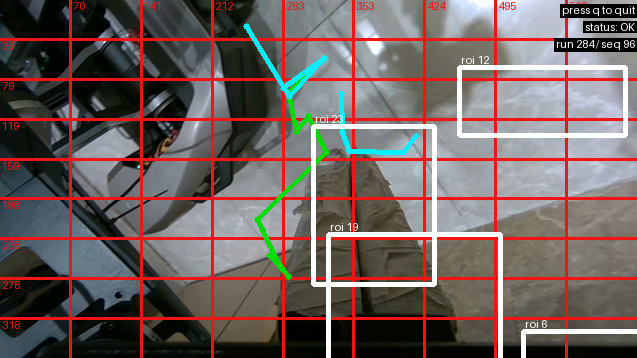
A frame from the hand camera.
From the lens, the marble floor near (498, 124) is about 25.0 in away.
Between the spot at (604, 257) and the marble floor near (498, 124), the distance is 11.2 in.
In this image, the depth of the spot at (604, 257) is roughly 20.1 in.
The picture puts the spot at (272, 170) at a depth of 35.7 in.
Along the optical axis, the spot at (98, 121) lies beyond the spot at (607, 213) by 4.1 in.
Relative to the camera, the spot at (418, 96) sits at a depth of 26.2 in.
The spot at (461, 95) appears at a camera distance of 24.9 in.
